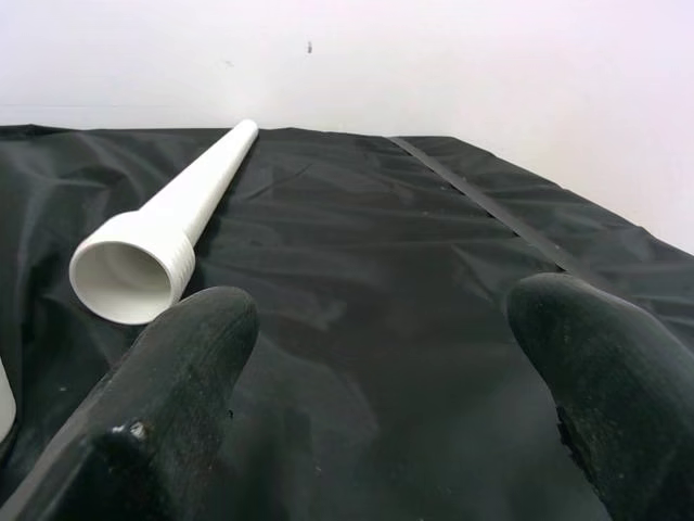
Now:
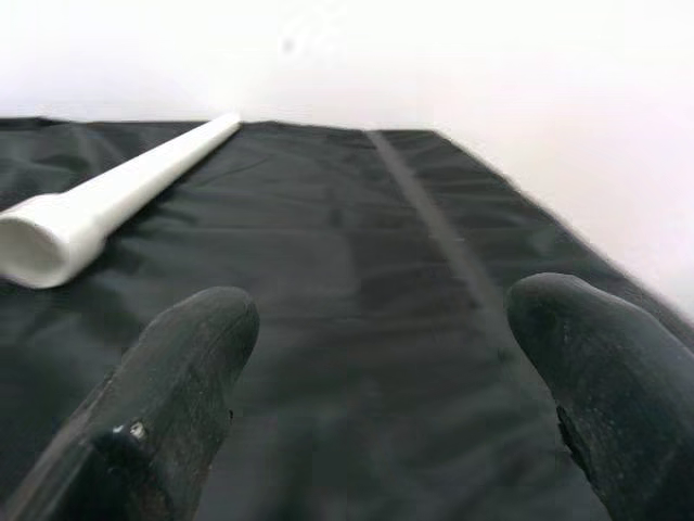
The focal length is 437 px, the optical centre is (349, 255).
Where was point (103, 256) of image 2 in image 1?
[190, 279]
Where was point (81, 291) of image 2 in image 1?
hidden
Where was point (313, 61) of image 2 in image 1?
[333, 66]
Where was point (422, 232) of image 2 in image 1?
[518, 241]
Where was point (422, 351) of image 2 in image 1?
hidden
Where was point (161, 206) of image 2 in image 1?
[225, 222]
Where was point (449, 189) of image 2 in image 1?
[510, 195]
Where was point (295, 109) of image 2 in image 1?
[312, 115]
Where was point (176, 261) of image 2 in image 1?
[277, 282]
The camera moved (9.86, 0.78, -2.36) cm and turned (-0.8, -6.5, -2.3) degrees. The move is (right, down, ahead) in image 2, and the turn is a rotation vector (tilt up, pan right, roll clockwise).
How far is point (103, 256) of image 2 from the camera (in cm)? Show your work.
In image 1: (190, 279)
Lens distortion: small
With the camera's turn undone = (190, 279) rotated by (0.8, 6.5, 2.3) degrees = (244, 267)
Parallax in x = 244 − 103 = 141 px
Pixels from centre = 244 − 349 = -105 px
Depth = (focal length × move right − pixels from centre × move ahead) ÷ parallax = (437 × 9.86 − (-105) × (-2.36)) ÷ 141 = (4308.82 − 247.8) ÷ 141 = 4061.02 ÷ 141 = 28.8 cm
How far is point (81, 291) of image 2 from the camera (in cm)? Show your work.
In image 1: hidden, so can't triangulate
Depth ≈ 25.0 cm
